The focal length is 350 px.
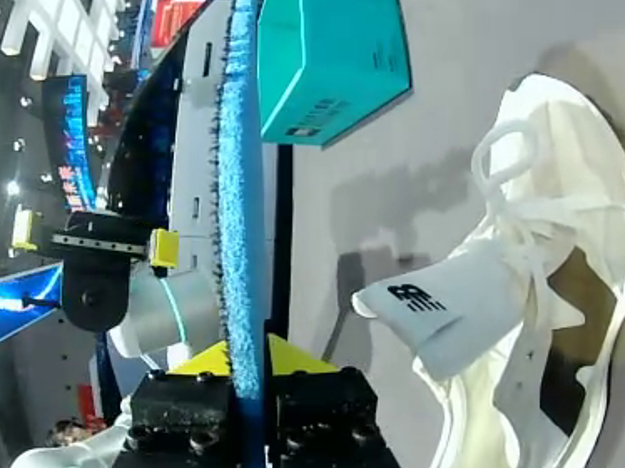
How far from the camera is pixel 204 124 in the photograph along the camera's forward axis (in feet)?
8.185

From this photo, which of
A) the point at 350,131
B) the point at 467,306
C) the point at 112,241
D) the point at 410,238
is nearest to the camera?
the point at 467,306

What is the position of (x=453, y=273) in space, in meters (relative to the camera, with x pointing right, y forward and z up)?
(0.063, 0.149, -0.018)

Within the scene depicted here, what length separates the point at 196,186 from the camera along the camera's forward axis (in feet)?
8.171

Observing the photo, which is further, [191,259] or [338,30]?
[191,259]

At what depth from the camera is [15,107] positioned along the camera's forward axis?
4378 millimetres

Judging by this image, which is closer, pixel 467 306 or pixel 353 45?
pixel 467 306

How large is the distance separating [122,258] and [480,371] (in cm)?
29.9

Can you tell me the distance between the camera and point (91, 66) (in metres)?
5.294

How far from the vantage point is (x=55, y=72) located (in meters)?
4.989

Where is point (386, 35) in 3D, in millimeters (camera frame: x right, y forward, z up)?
(102, 388, 242)

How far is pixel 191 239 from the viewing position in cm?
248.4

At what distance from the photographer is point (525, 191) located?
6.89 inches

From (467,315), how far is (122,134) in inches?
110.23

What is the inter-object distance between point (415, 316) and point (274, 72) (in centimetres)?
69.8

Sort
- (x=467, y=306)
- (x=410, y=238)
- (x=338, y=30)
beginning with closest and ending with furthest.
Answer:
(x=467, y=306)
(x=338, y=30)
(x=410, y=238)

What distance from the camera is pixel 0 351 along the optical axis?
4.344 meters

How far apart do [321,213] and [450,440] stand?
0.597 meters

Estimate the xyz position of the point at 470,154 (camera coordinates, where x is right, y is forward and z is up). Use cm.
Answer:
(15.4, 31.2, 7.2)

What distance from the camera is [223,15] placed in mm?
2501

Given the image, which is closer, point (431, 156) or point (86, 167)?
point (431, 156)

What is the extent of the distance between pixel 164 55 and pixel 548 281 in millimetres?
2998

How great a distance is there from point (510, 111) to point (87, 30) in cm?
774.8
